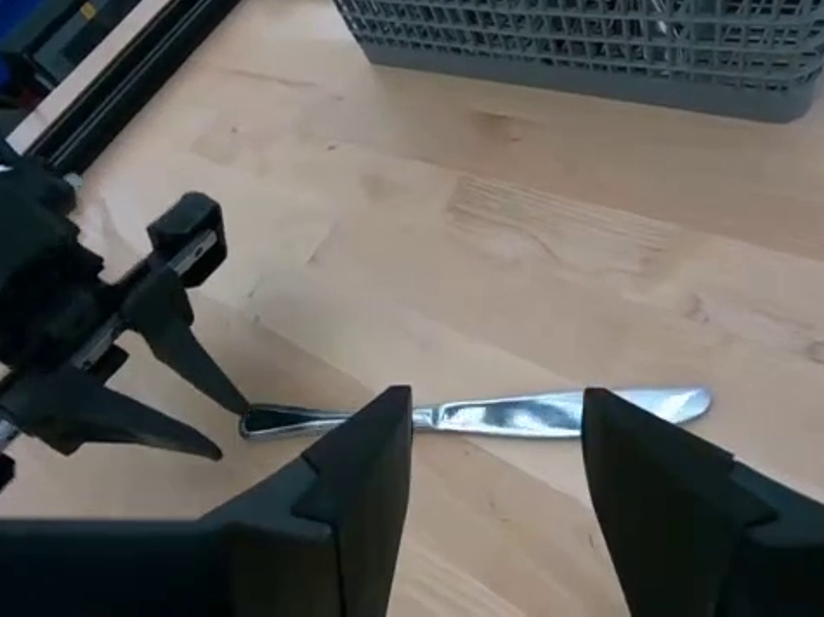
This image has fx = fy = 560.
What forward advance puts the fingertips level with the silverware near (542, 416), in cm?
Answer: 12.4
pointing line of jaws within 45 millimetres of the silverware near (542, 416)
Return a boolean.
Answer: false
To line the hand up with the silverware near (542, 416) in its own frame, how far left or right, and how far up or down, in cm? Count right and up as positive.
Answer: 3.2, -8.0
